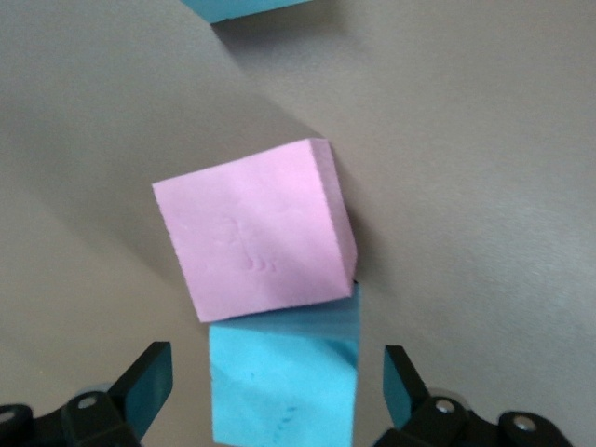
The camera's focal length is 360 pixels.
pixel (417,72) distance from viewpoint: 16.6 cm.
farthest of the pink block at (256,228) and pixel (93,342): Pixel (93,342).
farther one between the light blue block at (284,377) and pixel (60,73): Pixel (60,73).
Euclidean distance the light blue block at (284,377) to pixel (93,117): 17.0 cm.
pixel (368,431) camera depth: 21.4 cm.
